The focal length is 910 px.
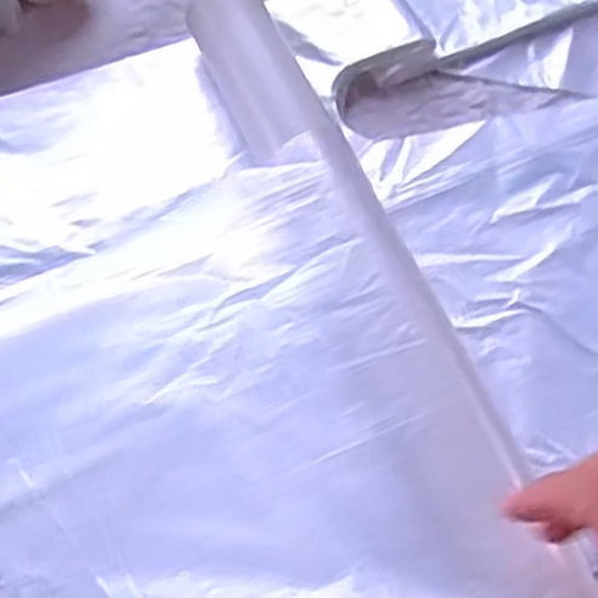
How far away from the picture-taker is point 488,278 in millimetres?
413

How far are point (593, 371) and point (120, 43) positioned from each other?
0.28 meters

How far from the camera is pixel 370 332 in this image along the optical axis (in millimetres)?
363

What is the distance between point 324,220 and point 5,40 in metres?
0.21

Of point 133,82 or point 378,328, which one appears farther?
point 133,82

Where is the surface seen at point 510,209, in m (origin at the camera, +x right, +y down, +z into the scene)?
(0.101, -0.043, 0.430)

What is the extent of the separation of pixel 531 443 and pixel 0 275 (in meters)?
0.24

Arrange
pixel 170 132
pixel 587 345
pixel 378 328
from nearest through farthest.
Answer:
1. pixel 378 328
2. pixel 587 345
3. pixel 170 132

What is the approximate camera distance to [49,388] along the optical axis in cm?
35.6

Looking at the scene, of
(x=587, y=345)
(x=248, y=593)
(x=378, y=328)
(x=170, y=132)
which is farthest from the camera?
(x=170, y=132)

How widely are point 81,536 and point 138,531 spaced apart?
0.068ft

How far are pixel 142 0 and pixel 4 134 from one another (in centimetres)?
10.8

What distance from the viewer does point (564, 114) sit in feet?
1.48

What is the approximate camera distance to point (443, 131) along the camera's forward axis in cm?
44.1

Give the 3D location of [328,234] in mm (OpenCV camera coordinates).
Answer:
(12, -27, 378)

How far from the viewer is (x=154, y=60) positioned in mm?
462

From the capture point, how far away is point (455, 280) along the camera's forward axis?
412 millimetres

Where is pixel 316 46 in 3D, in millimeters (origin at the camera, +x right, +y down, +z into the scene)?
(9, -127, 452)

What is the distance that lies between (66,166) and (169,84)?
0.07 metres

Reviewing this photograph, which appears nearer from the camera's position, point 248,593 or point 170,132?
point 248,593

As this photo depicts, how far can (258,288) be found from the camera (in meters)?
0.37

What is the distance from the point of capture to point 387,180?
16.98 inches
